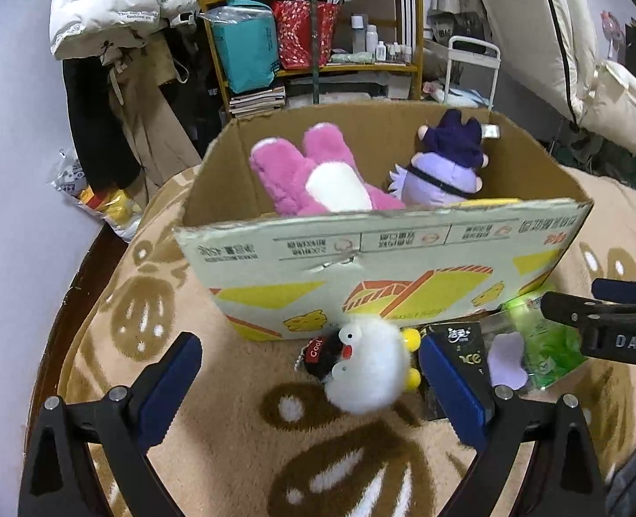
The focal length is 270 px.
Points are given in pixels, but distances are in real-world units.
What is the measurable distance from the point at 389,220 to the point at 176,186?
380 millimetres

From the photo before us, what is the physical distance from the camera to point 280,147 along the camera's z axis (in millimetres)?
150

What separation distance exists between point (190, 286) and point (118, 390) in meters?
0.187

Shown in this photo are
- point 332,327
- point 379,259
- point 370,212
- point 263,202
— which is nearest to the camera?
point 370,212

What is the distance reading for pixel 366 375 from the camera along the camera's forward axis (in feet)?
0.441

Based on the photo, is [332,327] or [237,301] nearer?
[237,301]

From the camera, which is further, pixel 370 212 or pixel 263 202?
pixel 263 202

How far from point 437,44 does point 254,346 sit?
3.072 feet

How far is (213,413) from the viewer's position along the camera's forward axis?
15.9cm

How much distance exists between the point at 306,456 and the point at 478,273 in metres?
0.153

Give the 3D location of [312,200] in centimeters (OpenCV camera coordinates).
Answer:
(-0.3, -3.2, 14.8)

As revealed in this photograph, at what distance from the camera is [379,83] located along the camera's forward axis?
83.2 cm

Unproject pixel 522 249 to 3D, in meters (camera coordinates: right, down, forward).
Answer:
(0.118, -0.005, 0.125)

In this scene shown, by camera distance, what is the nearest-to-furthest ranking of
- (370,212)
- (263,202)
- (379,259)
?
(370,212) < (379,259) < (263,202)

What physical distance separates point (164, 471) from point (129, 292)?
18.7 centimetres

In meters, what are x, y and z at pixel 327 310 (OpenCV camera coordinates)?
(0.005, 0.030, 0.154)

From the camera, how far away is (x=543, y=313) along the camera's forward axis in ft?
0.452

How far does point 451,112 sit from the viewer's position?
0.191m

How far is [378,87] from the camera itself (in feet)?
2.783

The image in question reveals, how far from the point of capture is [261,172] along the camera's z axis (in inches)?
5.94

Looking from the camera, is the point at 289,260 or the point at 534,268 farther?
the point at 534,268

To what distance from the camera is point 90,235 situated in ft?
2.644

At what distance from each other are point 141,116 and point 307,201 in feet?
2.819
